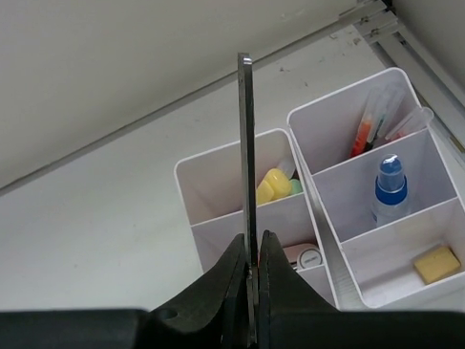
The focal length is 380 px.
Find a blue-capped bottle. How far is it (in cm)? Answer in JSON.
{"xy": [391, 202], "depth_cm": 27.4}
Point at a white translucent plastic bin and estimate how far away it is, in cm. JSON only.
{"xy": [208, 176], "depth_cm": 31.4}
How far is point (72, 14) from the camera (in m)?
0.41
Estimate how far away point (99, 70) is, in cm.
47.0
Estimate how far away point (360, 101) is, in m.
0.30
